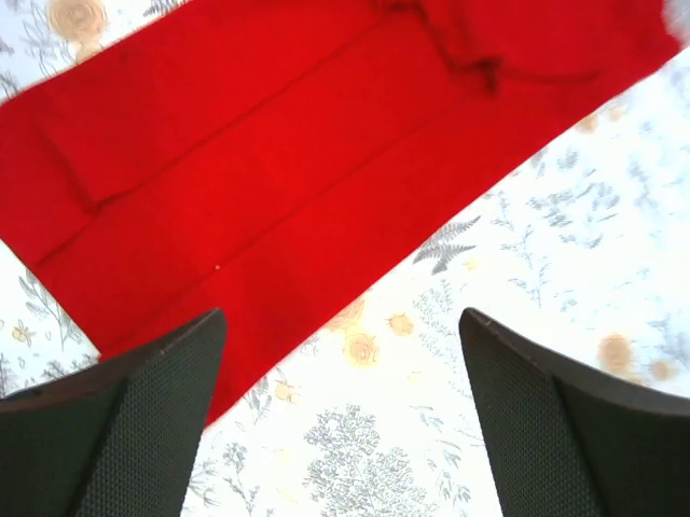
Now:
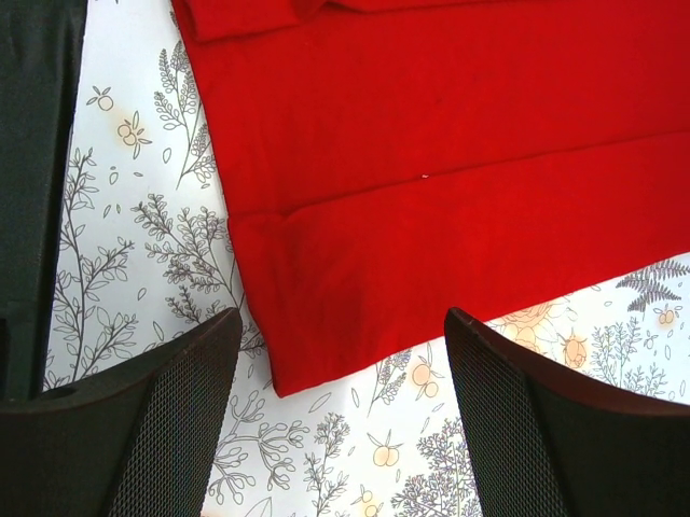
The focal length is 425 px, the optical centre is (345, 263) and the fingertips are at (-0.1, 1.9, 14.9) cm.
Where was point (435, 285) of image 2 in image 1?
[263, 329]
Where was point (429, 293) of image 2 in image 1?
[261, 336]
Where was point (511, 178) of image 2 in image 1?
[287, 233]
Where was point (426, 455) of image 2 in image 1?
[313, 443]
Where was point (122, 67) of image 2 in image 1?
out of view
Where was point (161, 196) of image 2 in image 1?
[55, 360]
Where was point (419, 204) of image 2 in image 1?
[224, 285]
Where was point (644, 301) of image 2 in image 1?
[442, 262]
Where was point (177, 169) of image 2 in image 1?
[58, 340]
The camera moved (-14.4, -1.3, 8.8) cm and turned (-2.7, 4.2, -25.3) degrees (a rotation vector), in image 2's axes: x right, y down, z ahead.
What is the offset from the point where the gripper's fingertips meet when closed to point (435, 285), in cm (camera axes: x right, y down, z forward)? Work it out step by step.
Same point in image 1: (263, 329)
Lens distortion: small
Corrected for the turn = (263, 329) rotated by (2.7, -4.2, 25.3) degrees = (215, 262)
Disparity in x = 215 - 435 = -220 px
Pixels from centre = 215 - 345 = -130 px
Depth = (focal length * move right - pixels from centre * move ahead) / disparity = (425 * (-14.4) - (-130) * 8.8) / (-220) = (-6120 - (-1144)) / (-220) = -4976 / (-220) = 22.6 cm
Right of the camera = (x - centre x) * depth / focal length = (435 - 345) * 22.6 / 425 = 4.8 cm
Down from the camera = (y - centre y) * depth / focal length = (285 - 263) * 22.6 / 425 = 1.2 cm
From the fingertips = (right, down, depth) - fingertips = (4.8, 1.2, 22.6) - (-0.1, 1.9, 14.9) = (4.9, -0.7, 7.7) cm
Between the fingers? no
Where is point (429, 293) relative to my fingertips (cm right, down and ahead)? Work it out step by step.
Same point in image 1: (261, 336)
Lens distortion: small
Corrected for the turn = (261, 336) rotated by (2.7, -4.2, 25.3) degrees = (210, 267)
Disparity in x = 210 - 429 = -219 px
Pixels from centre = 210 - 345 = -135 px
Depth = (focal length * move right - pixels from centre * move ahead) / disparity = (425 * (-14.4) - (-135) * 8.8) / (-219) = (-6120 - (-1188)) / (-219) = -4932 / (-219) = 22.5 cm
Right of the camera = (x - centre x) * depth / focal length = (429 - 345) * 22.5 / 425 = 4.4 cm
Down from the camera = (y - centre y) * depth / focal length = (293 - 263) * 22.5 / 425 = 1.6 cm
From the fingertips = (right, down, depth) - fingertips = (4.4, 1.6, 22.5) - (-0.1, 1.9, 14.9) = (4.5, -0.3, 7.6) cm
Between the fingers? no
